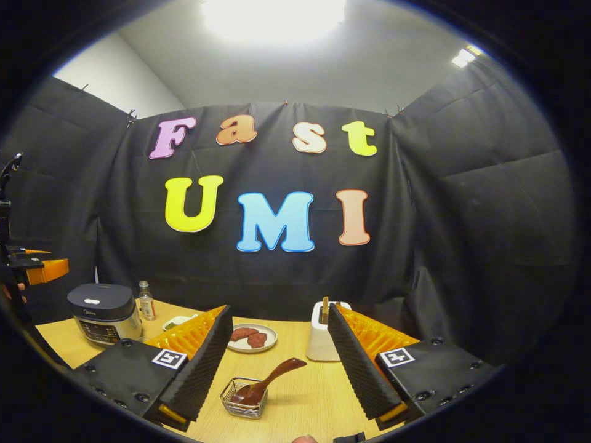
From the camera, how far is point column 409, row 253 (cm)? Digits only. 88.9
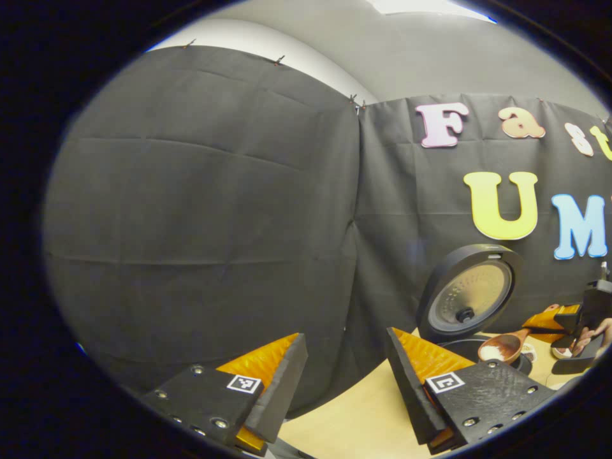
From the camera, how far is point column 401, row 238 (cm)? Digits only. 81.1
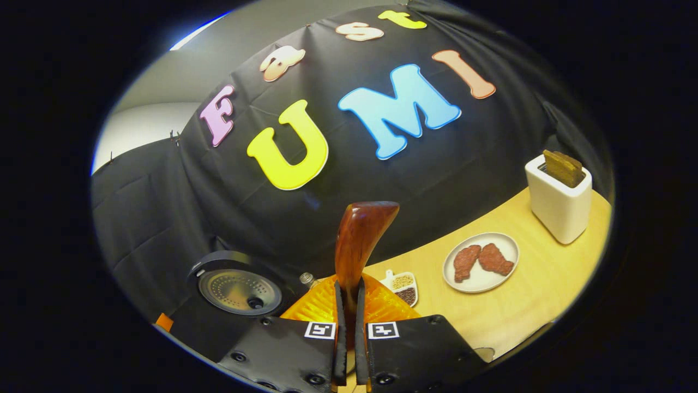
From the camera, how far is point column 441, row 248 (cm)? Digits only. 49.7
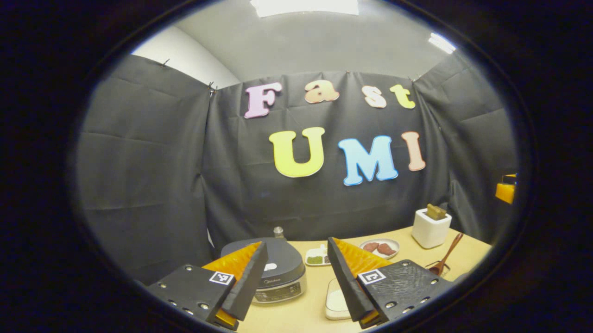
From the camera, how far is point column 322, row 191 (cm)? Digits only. 85.7
